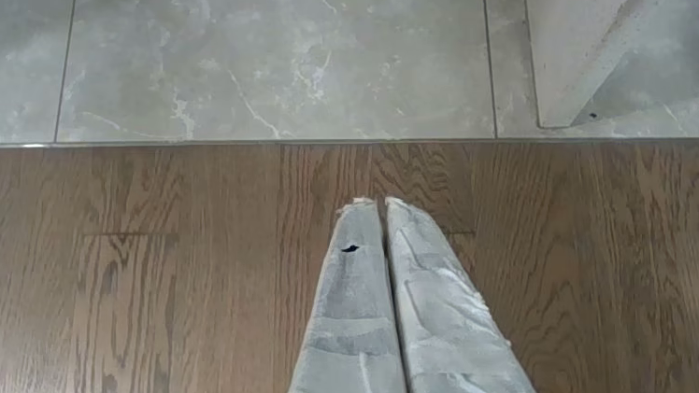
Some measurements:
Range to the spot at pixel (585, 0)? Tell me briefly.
The depth is 712 mm.
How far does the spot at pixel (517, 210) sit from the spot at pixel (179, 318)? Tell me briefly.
I'd say 466 mm.
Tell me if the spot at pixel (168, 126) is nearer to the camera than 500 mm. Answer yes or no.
no
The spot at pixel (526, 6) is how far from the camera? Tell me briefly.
That's 935 mm.
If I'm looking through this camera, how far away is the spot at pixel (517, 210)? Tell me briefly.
I'd estimate 825 mm.
